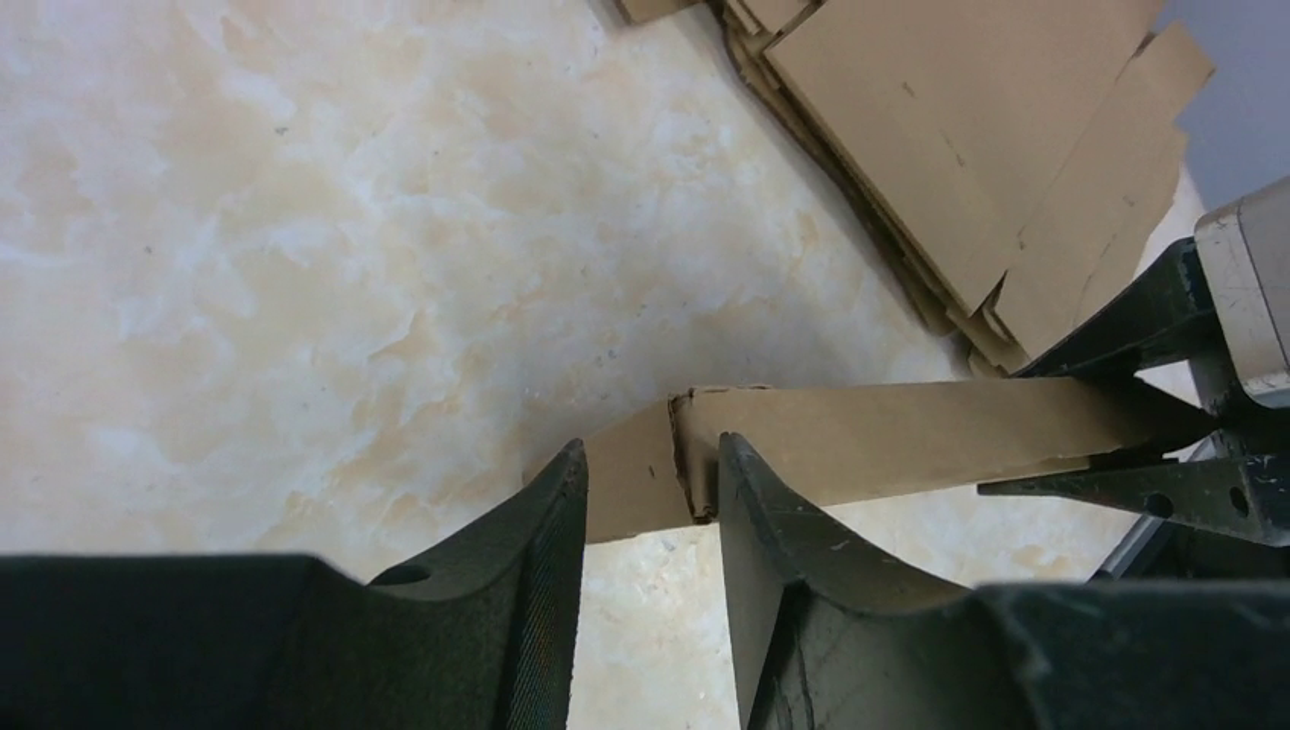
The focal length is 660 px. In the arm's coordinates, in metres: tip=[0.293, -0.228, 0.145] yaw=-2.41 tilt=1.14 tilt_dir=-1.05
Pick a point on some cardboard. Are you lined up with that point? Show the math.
Cardboard: pixel (866, 441)
Spot straight below the gripper: (518, 479)
Offset right in the picture ≈ 0.059 m
Offset up in the picture ≈ 0.005 m
Picture right, in the arm's axes = (cos(yaw), sin(yaw)) = (cos(-2.41), sin(-2.41)) = (-0.744, -0.668)
Picture up, in the arm's axes = (-sin(yaw), cos(yaw)) = (0.668, -0.744)
Move = offset right · picture right + offset up · picture up = 0.059 · (-0.744, -0.668) + 0.005 · (0.668, -0.744) = (-0.041, -0.043) m
Goal = tip + move = (0.293, -0.228) + (-0.041, -0.043) = (0.252, -0.271) m
Length of the move = √((-0.041)² + (-0.043)²) = 0.059 m
Lined up (within 0.02 m)? 0.059 ≥ 0.02, so no
